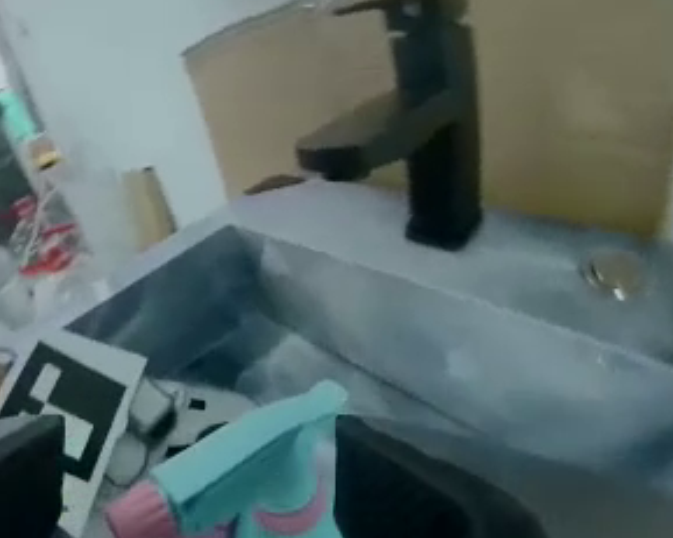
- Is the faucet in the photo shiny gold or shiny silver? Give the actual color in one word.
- Black
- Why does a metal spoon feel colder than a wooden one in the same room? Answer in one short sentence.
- Metal conducts heat away from your hand faster than wood does.
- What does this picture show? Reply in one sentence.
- A gripper's dark fingers hold a teal item with a pink end over a gray sink that has a black faucet, with a black-and-white marker card at the left.
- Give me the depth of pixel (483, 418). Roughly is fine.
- Around 28 cm
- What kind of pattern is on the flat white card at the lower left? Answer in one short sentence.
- It has a blocky black-and-white pattern, like a square coded marker.
